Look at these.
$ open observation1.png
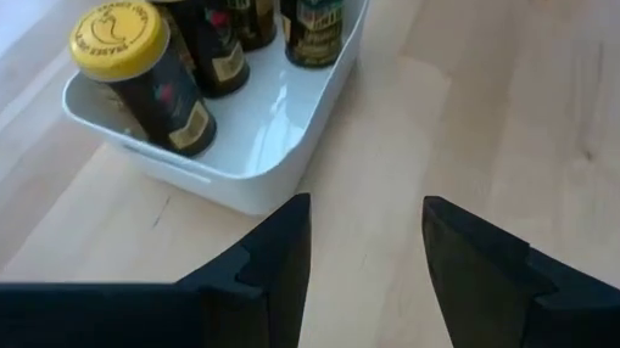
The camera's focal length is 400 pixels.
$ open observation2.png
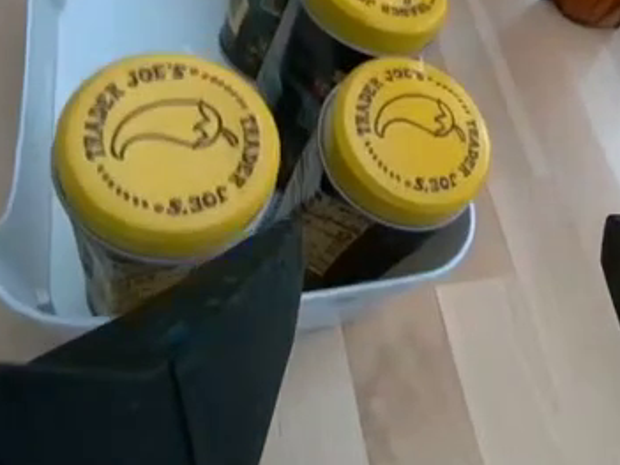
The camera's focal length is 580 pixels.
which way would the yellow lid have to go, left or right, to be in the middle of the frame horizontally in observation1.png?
right
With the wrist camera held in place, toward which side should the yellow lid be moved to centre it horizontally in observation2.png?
right
